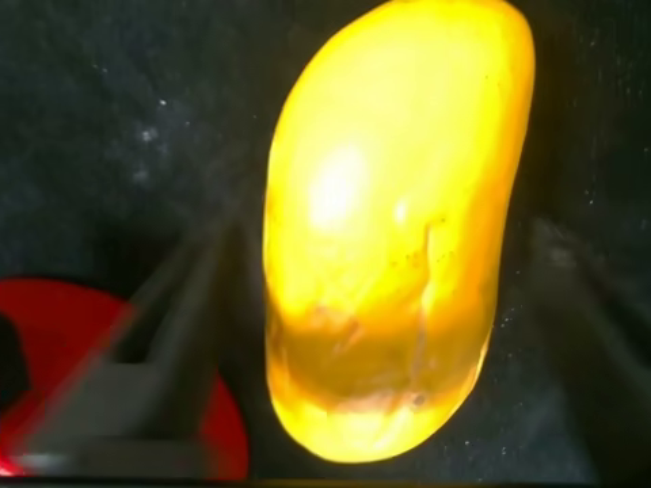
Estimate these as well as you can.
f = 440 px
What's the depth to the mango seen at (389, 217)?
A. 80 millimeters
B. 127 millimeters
A. 80 millimeters

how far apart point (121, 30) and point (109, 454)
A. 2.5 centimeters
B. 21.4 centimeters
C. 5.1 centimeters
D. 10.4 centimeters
D. 10.4 centimeters

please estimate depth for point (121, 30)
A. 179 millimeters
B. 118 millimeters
B. 118 millimeters

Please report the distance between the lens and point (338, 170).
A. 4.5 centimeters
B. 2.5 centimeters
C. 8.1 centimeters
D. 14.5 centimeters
C. 8.1 centimeters

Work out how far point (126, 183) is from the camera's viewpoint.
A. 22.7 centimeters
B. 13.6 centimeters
B. 13.6 centimeters

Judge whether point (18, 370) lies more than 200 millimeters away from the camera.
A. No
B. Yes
A. No

